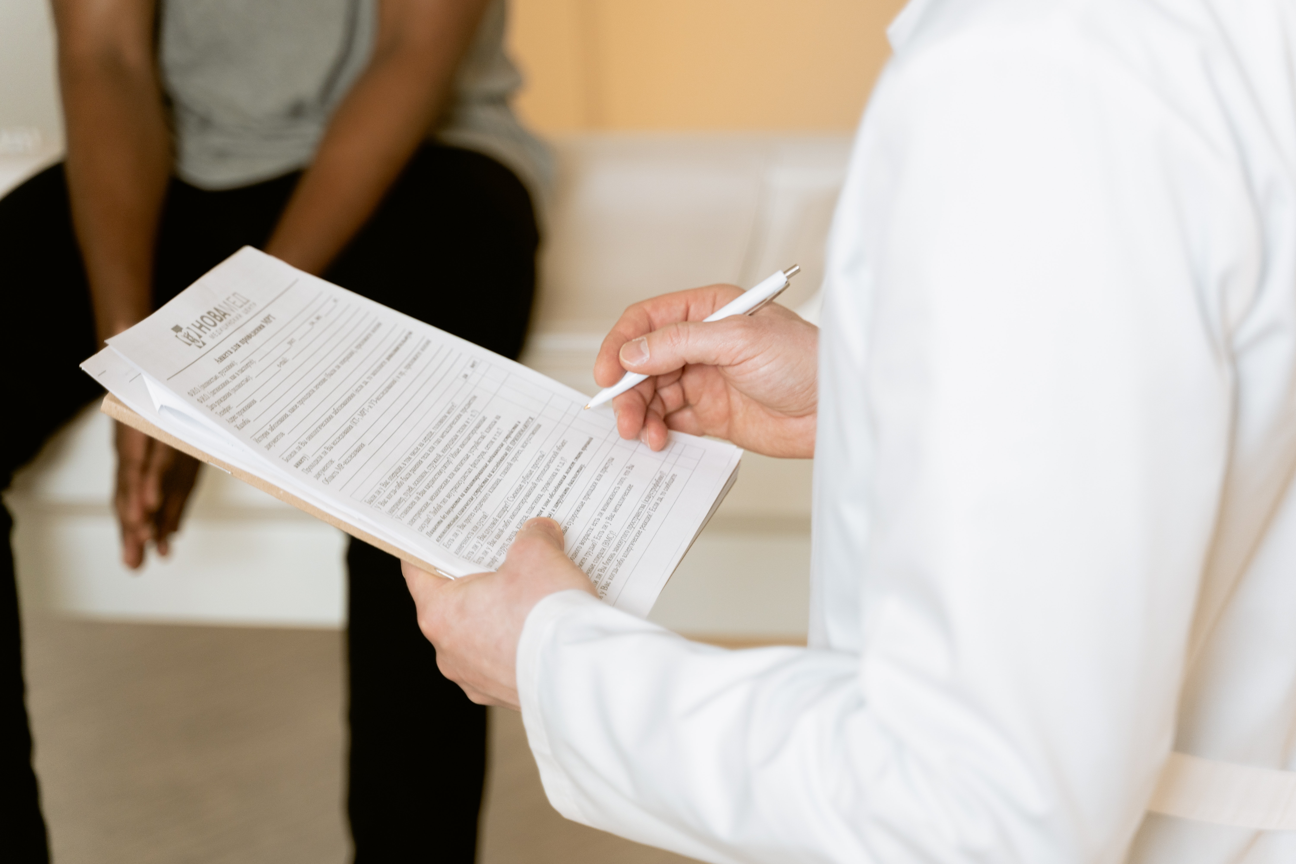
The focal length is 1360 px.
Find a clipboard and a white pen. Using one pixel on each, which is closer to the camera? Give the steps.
Clipboard: at (257, 482), depth ~ 61.1 cm
White pen: at (731, 308), depth ~ 71.1 cm
Compare the depths: 61.1 < 71.1
Closer to the camera: clipboard
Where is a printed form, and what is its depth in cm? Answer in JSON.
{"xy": [413, 430], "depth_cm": 66.3}
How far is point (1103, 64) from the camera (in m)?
0.421
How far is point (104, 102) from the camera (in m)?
0.994
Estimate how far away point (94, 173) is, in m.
0.969
